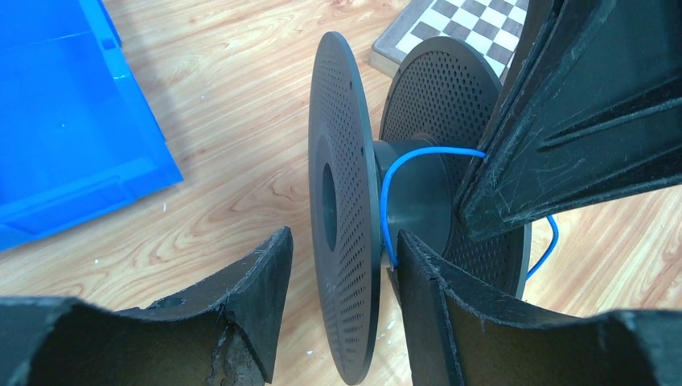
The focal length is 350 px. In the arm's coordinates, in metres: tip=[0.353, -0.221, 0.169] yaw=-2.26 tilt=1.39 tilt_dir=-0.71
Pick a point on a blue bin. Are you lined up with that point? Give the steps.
Blue bin: pixel (86, 158)
Where the gripper would land if lowered vertically: (344, 236)
Gap right in the image ≈ -0.216 m
Gap up in the image ≈ 0.117 m
Image right, in the arm's axes = (cos(yaw), sin(yaw)) = (cos(-2.26), sin(-2.26)) = (-0.636, -0.772)
Image up, in the arm's axes = (-sin(yaw), cos(yaw)) = (0.772, -0.636)
Move = gap right * image right + gap up * image up = -0.216 * (-0.636, -0.772) + 0.117 * (0.772, -0.636) = (0.228, 0.092) m
Goal = tip + move = (0.353, -0.221) + (0.228, 0.092) = (0.581, -0.129) m
Length of the move = sqrt(0.228^2 + 0.092^2) = 0.246 m
Lined up (within 0.02 m)? 0.246 >= 0.02, so no
